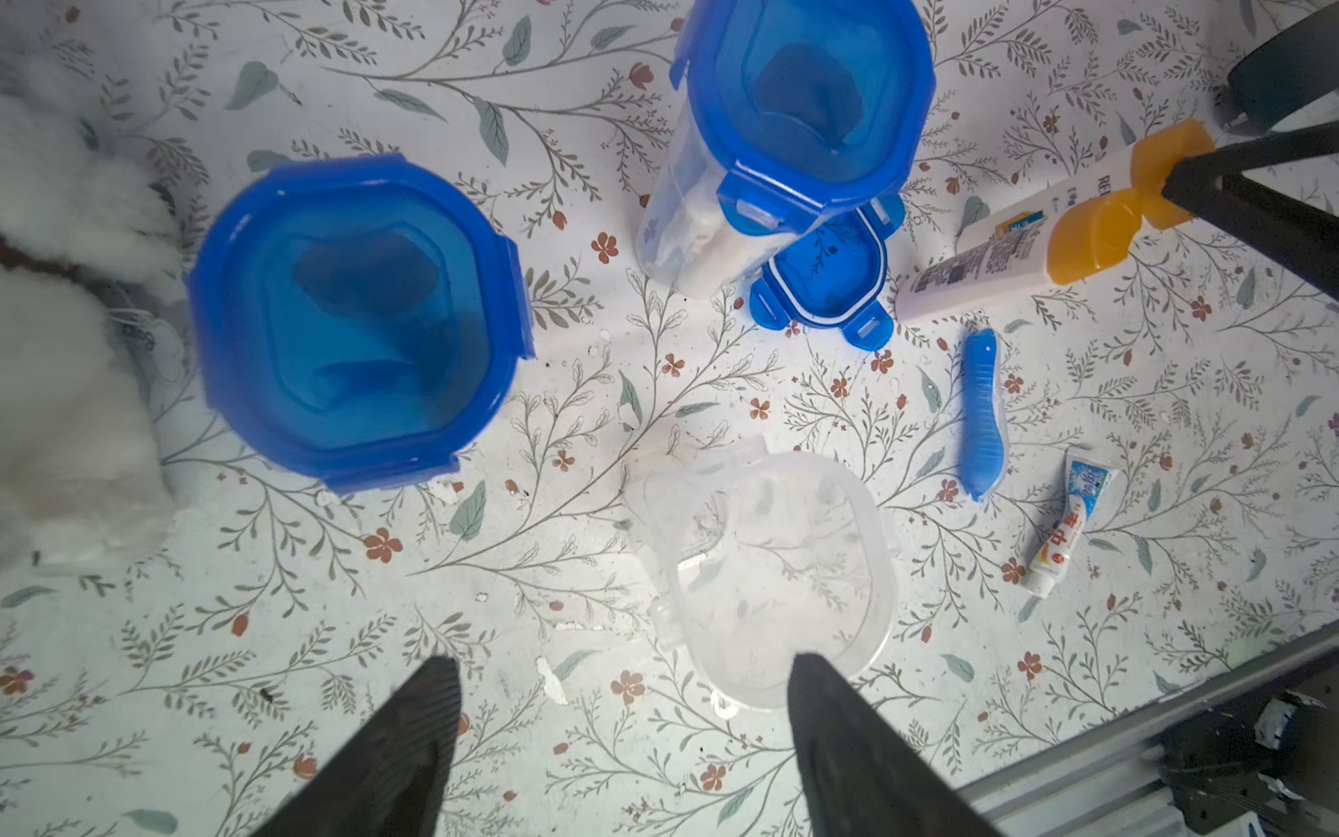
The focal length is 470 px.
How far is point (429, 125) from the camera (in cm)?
26.8
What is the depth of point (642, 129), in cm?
28.6
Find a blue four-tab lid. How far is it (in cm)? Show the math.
Location: (811, 77)
Edges: (694, 117), (926, 117)
Apparent size = 926 - 694 = 232 px
Physical size ≈ 8.0 cm
Distance from the camera = focal length × physical size / apparent size = 470 × 8.0 / 232 = 16.2 cm
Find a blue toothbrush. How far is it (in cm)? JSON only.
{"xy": [983, 413], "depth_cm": 30.7}
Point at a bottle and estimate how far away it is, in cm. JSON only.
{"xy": [1071, 245], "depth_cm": 20.8}
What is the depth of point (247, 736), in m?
0.25
